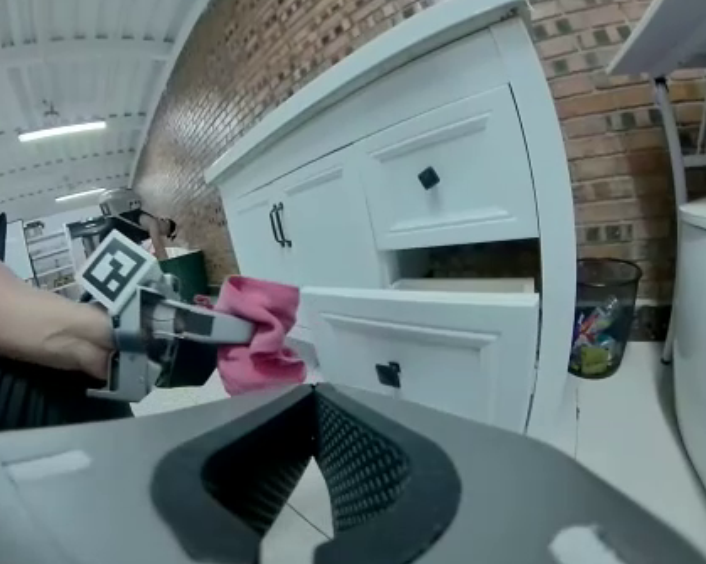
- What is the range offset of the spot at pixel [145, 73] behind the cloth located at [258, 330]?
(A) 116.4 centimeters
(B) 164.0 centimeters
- (B) 164.0 centimeters
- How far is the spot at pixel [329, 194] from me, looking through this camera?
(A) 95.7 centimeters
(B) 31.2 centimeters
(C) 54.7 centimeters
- (C) 54.7 centimeters
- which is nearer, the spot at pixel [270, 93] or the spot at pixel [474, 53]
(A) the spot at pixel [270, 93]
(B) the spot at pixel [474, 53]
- (B) the spot at pixel [474, 53]
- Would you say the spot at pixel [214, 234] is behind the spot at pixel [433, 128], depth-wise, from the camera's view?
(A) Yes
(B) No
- (A) Yes
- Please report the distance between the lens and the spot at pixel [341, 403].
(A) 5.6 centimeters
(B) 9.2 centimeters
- (B) 9.2 centimeters
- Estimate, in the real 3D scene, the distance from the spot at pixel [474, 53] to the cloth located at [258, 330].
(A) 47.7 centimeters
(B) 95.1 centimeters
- (A) 47.7 centimeters
